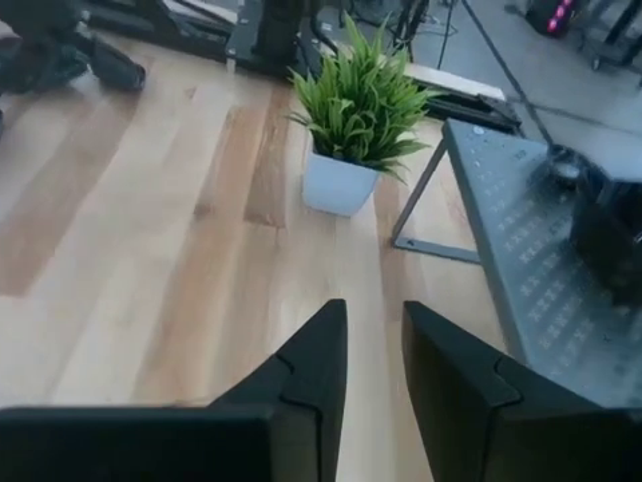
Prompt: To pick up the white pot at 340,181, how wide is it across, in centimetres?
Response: 6.3 centimetres.

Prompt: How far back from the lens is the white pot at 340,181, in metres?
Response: 0.402 metres.

